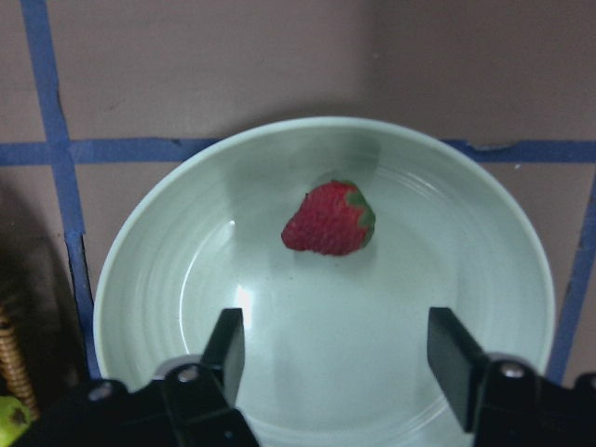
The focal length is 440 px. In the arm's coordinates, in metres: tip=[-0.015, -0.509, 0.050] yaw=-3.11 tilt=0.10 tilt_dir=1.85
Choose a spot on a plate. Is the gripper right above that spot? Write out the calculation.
Plate: pixel (338, 374)
Spot straight below the gripper: (330, 280)
Error right in the image ≈ 0.004 m
Error up in the image ≈ -0.052 m
Image right, in the arm's axes = (cos(yaw), sin(yaw)) = (cos(-3.11), sin(-3.11)) = (-1.000, -0.032)
Image up, in the arm's axes = (-sin(yaw), cos(yaw)) = (0.032, -1.000)
Move = error right × image right + error up × image up = 0.004 × (-1.000, -0.032) + (-0.052) × (0.032, -1.000) = (-0.006, 0.052) m
New position = tip + move = (-0.015, -0.509) + (-0.006, 0.052) = (-0.021, -0.457) m
Length of the move = √((-0.006)² + 0.052²) = 0.052 m
Lined up (within 0.02 m)? 0.052 ≥ 0.02, so no
